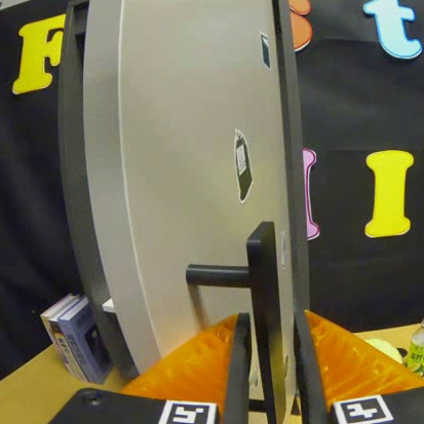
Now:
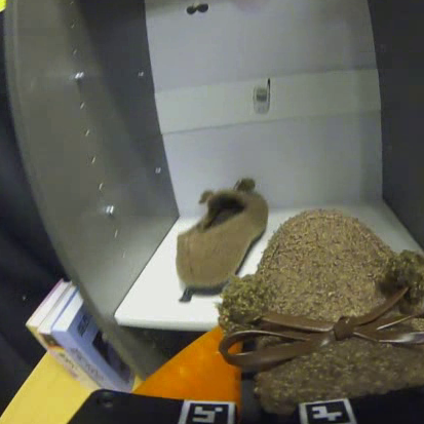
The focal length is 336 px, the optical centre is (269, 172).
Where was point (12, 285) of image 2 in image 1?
[25, 300]
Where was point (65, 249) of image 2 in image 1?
[77, 261]
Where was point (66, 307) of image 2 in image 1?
[73, 306]
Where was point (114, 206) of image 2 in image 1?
hidden
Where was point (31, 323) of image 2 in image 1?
[44, 315]
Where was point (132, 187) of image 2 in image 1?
hidden
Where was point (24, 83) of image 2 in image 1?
[65, 173]
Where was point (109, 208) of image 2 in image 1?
hidden
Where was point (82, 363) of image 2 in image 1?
[72, 348]
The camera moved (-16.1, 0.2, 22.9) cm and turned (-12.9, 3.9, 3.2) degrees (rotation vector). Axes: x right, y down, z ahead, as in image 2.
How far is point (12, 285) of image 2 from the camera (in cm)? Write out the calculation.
Match in image 1: (25, 300)
Lens distortion: too large to triangulate
Depth ≈ 69.0 cm
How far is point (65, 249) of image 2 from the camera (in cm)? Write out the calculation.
Match in image 1: (77, 261)
Lens distortion: too large to triangulate
Depth ≈ 24.6 cm
